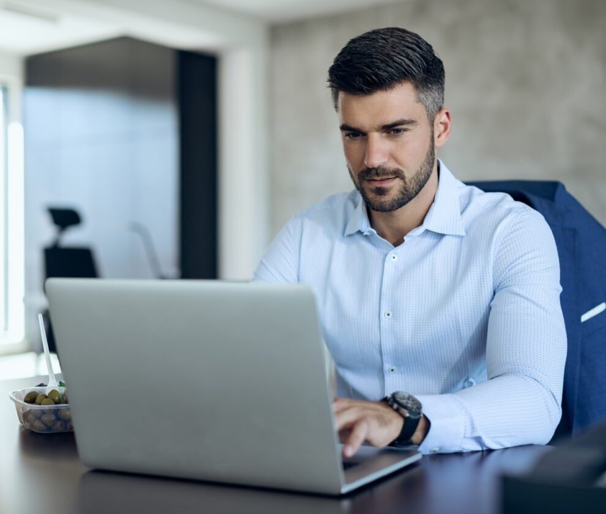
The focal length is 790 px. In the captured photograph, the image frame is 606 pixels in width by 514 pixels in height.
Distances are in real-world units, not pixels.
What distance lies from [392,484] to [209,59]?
6012mm

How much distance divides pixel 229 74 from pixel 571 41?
9.07 ft

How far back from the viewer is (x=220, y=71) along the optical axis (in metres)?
6.55

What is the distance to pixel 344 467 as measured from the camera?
2.92 feet

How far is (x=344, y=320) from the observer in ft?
5.09

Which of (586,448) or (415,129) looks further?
(415,129)

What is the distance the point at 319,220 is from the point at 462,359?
45 centimetres

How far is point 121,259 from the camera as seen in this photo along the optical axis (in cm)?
638

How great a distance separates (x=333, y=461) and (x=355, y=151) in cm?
83

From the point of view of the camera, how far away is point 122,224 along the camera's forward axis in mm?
6340

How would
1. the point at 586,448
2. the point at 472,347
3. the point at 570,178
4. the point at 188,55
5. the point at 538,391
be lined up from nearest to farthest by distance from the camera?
the point at 586,448
the point at 538,391
the point at 472,347
the point at 570,178
the point at 188,55

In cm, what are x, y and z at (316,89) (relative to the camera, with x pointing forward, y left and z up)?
(623, -10, 133)

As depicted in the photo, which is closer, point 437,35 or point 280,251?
point 280,251

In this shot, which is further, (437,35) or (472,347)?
(437,35)

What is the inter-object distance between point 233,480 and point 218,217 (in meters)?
5.77

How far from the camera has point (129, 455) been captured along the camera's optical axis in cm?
91

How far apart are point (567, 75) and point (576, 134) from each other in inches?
15.0

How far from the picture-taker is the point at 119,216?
636 cm

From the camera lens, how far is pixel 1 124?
266 inches

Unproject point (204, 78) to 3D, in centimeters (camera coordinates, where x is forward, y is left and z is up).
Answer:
(645, 81, 146)

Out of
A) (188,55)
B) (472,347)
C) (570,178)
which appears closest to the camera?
(472,347)

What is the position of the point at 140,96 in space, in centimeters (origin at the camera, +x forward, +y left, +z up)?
(619, 127, 126)

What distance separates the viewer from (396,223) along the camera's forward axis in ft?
5.25
